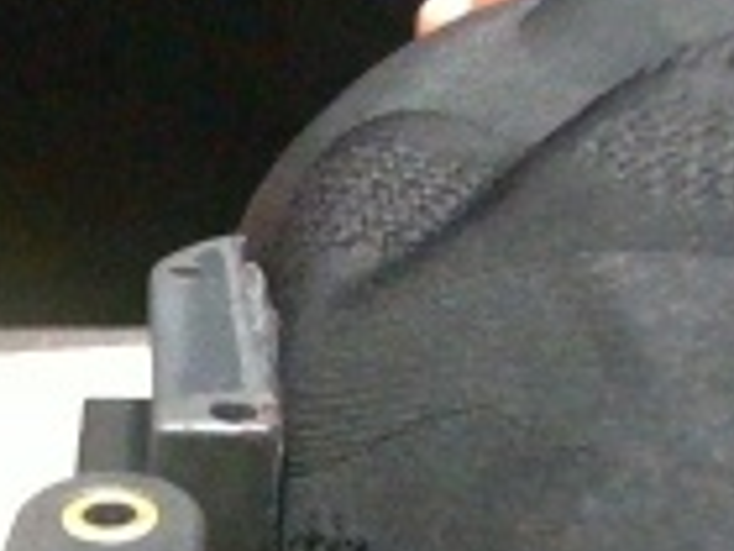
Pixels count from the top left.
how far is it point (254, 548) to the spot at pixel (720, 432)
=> About 1.3 inches.
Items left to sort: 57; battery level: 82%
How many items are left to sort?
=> There are 57 items left to sort.
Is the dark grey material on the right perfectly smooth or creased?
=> It is creased, with folds and fine wrinkles running across it.
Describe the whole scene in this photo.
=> A large dark grey surface with folds and patches of speckled texture fills the right side of the blurry close-up. At the lower left are a grey bracket-like part with holes and a rounded dark part with a yellow-ringed hole. The upper left background is black, with a bright white area below it.
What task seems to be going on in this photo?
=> It can't be told for certain, but a dark grey textured material seems to be held or pressed close to the gripper's hardware.
